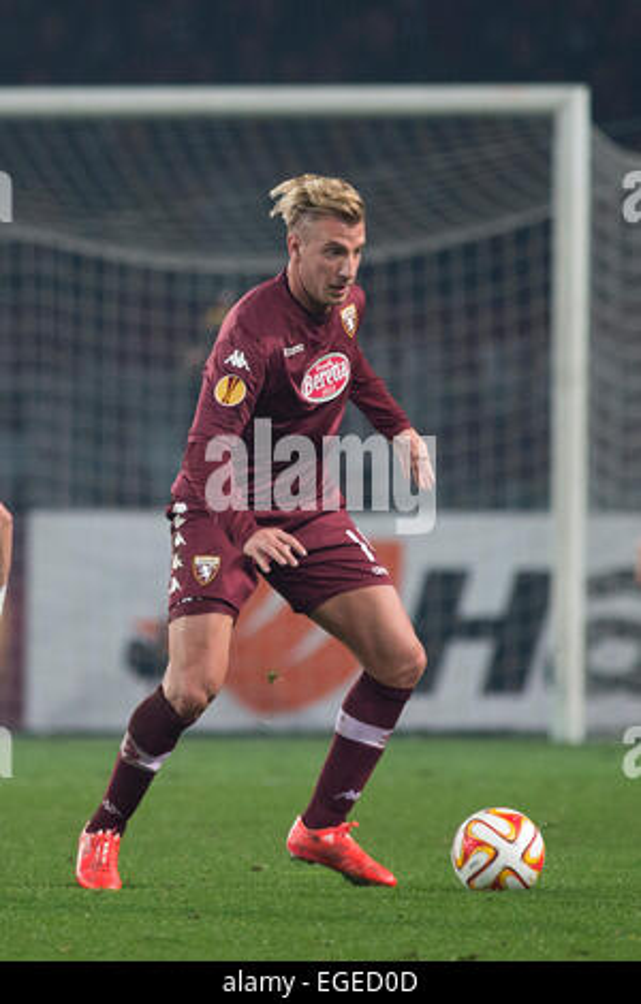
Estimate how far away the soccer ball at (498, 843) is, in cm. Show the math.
Edges: (450, 850), (545, 850)
True size ≈ 23.4 cm
Size in the image = 545 - 450 = 95 px
Focal length ≈ 3720 px
Distance from the camera = focal length · true size / size in the image = 3720 · 23.4 / 95 = 916.3 cm
